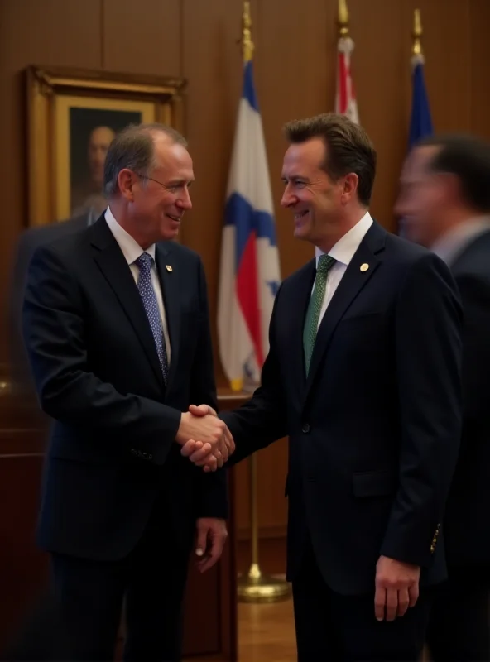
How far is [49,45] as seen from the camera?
5746mm

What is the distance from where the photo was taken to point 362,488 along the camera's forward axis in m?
2.22

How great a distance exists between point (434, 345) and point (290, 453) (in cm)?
51

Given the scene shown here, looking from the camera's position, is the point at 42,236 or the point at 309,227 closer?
the point at 309,227

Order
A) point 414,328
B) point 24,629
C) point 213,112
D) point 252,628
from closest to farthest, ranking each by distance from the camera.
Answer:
1. point 24,629
2. point 414,328
3. point 252,628
4. point 213,112

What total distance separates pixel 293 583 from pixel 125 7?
178 inches

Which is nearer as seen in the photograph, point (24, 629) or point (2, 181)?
point (24, 629)

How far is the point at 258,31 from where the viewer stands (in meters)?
6.35

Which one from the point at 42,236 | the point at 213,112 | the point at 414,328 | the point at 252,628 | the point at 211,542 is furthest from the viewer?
the point at 213,112

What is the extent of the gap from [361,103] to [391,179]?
567 mm

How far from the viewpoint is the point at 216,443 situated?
99.9 inches

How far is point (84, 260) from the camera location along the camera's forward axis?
8.31 ft

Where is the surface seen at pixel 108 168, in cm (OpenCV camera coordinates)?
(-39, -47, 272)

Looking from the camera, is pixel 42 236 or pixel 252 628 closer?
pixel 42 236

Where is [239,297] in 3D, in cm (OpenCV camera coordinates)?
(-3, -21, 602)

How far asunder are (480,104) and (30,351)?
17.9 ft

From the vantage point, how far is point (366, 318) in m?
2.25

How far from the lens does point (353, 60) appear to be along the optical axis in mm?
6598

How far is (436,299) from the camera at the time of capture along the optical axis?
2176 millimetres

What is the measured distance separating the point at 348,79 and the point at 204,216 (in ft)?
4.37

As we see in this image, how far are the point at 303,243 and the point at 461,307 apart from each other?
170 inches

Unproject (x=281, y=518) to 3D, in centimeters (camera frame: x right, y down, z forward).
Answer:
(25, 127, 643)

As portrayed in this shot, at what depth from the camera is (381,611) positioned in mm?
2156
